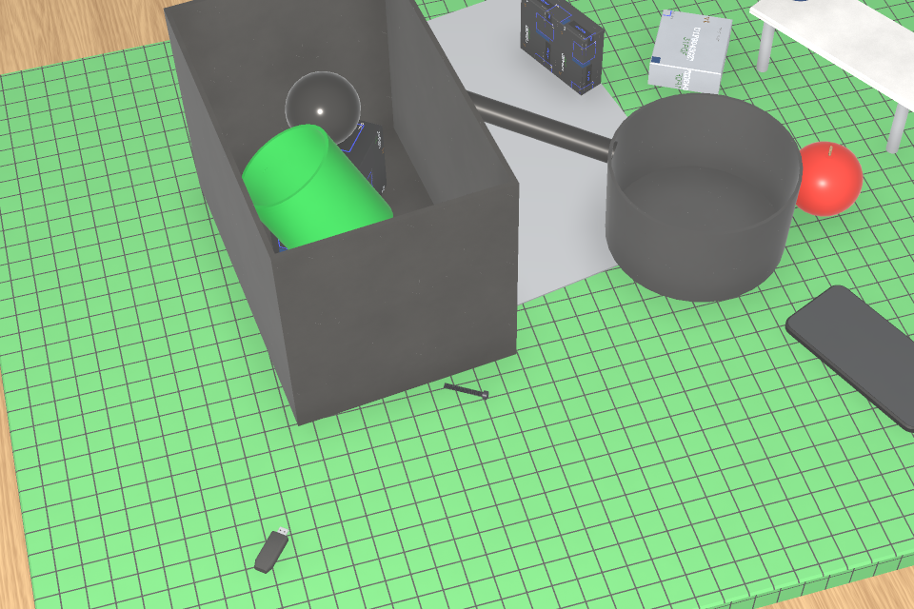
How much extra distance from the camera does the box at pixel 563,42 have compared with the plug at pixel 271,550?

Roughly 1.0 ft farther from the camera.

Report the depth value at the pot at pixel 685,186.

The camera is 5.1 ft from the pot at pixel 685,186.

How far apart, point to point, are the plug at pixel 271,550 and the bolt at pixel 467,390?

My estimate is 0.7 ft.

